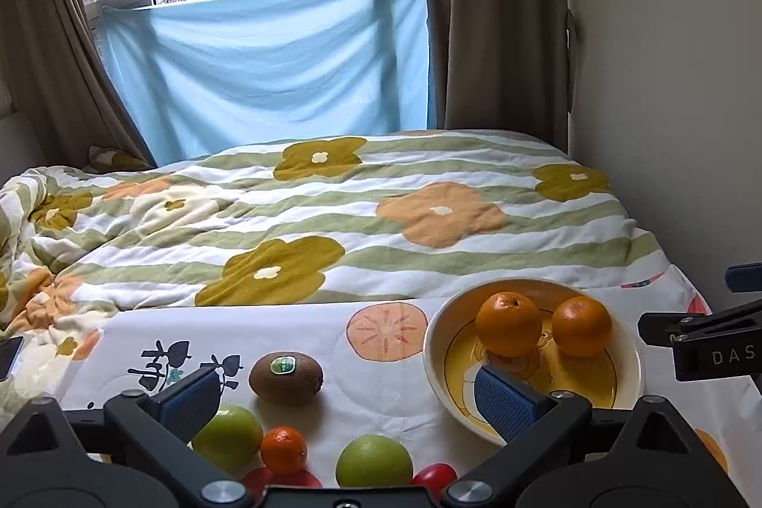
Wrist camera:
Listing the kiwi and the phone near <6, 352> by position from left to right, someone accidentally reversed the order. Which ended up first, the phone or the kiwi?
the kiwi
Compared with the phone, does the kiwi need the focus ring turned more toward minimum focus?
yes
Horizontally in the camera view, the space between the kiwi and the phone lies on which side of the kiwi, right or left?
left
Would the lens need a longer focus distance for the phone than for the red tomato near <437, 476>?
yes
